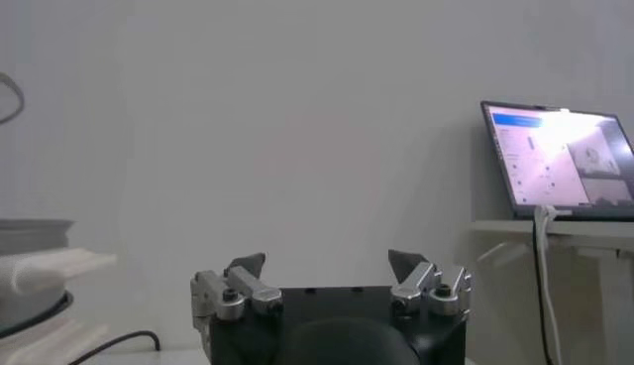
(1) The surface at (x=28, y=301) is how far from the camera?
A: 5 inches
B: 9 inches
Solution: B
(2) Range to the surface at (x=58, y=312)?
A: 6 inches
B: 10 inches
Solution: B
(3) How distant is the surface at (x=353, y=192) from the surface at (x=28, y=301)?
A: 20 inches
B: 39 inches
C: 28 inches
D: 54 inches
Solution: A
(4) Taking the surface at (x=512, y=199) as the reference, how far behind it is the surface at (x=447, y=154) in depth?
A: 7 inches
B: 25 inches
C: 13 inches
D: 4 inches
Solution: D
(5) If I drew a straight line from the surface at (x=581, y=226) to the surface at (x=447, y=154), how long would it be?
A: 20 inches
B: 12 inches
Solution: B
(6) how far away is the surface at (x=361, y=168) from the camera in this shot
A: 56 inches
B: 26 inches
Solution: B
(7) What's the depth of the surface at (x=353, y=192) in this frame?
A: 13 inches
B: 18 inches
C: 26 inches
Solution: C
